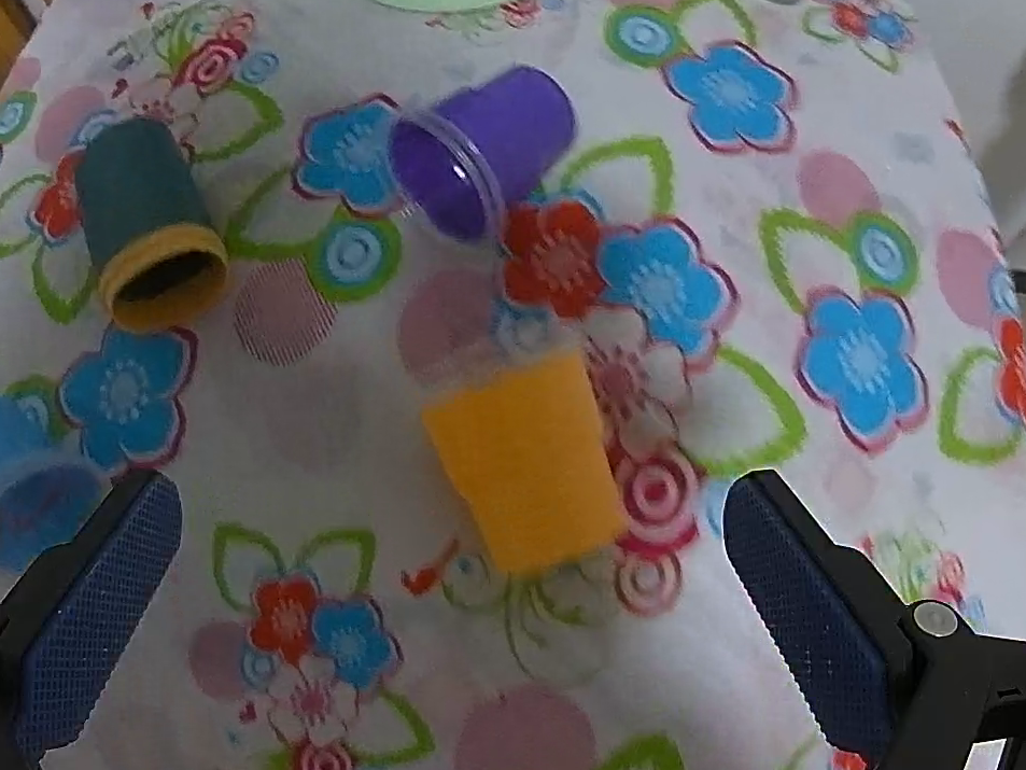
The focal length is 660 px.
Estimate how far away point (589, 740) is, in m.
0.224
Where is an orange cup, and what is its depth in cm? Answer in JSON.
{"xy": [523, 462], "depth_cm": 22.6}
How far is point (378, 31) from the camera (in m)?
0.405
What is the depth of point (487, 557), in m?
0.264
